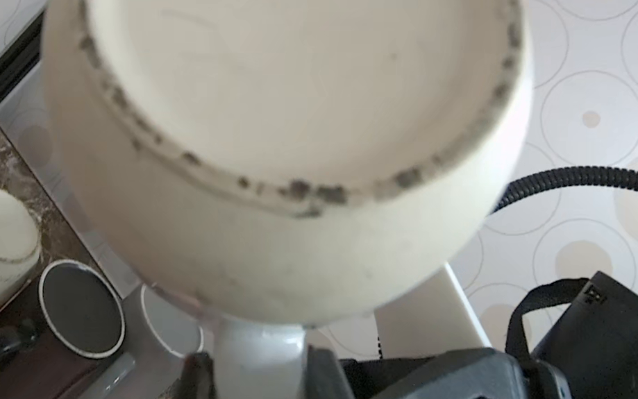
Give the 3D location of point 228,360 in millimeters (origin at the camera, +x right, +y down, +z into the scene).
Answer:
(-15, 24, 79)

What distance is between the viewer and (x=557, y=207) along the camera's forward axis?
58.8cm

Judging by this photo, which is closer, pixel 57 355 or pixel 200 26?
pixel 200 26

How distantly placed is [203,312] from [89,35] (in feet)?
0.125

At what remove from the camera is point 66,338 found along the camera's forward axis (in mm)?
319

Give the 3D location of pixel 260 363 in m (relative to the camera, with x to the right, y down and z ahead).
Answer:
(-0.010, 0.024, 0.079)

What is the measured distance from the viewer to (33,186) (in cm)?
53.3

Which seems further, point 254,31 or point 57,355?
point 57,355

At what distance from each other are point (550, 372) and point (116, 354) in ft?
0.987

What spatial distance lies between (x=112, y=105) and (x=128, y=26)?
0.011m

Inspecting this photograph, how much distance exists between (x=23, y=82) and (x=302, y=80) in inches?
27.91

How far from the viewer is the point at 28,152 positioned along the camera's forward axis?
621 mm

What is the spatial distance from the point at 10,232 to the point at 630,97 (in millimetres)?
637

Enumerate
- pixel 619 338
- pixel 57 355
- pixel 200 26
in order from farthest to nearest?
pixel 57 355 → pixel 619 338 → pixel 200 26

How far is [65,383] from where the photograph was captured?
336 millimetres

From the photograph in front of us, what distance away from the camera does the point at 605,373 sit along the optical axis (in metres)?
0.241

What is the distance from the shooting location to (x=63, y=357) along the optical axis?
0.319m

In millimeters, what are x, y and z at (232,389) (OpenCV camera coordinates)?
(-14, 27, 78)

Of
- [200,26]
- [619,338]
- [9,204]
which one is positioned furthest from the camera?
[9,204]

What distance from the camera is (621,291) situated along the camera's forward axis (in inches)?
9.66

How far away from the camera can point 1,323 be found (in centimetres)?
32.2

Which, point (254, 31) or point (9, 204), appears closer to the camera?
point (254, 31)

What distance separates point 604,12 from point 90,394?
0.626 m
